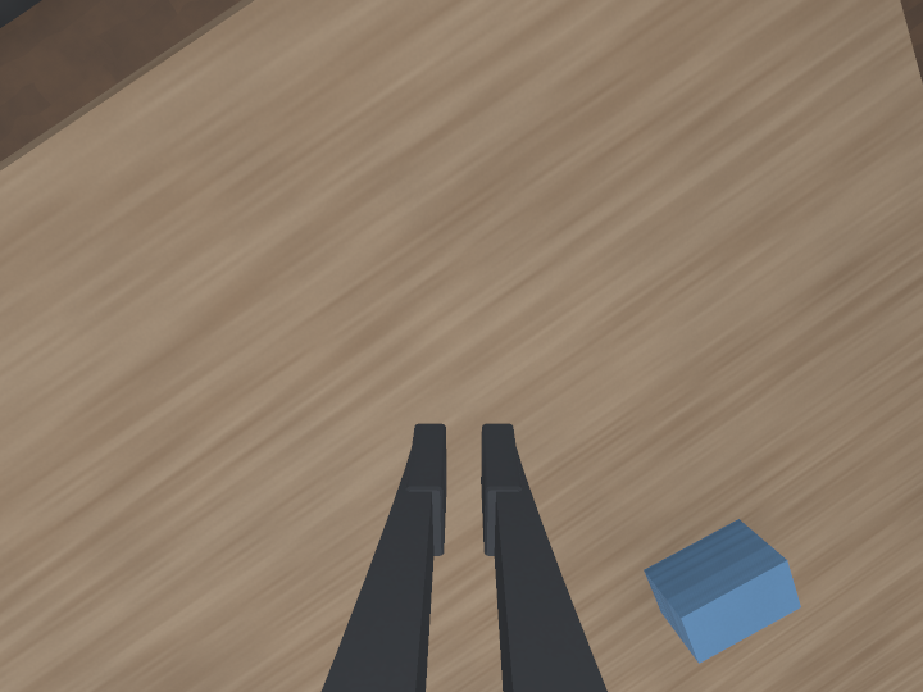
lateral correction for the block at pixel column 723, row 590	right
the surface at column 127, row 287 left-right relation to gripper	left
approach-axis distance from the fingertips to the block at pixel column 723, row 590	2.4 cm
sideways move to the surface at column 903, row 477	right: 16.0 cm
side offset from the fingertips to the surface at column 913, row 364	right: 15.2 cm
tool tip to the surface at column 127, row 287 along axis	2.7 cm
